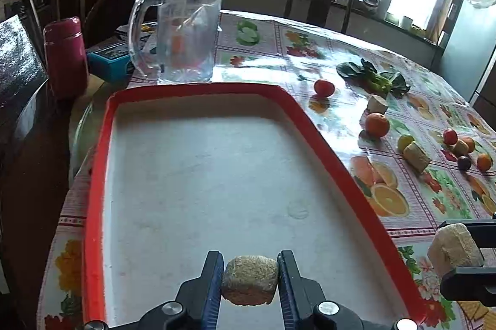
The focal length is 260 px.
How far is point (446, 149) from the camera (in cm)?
37.5
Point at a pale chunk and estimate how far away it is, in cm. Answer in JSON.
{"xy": [249, 281], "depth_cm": 10.6}
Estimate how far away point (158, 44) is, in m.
0.28
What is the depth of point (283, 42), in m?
0.47
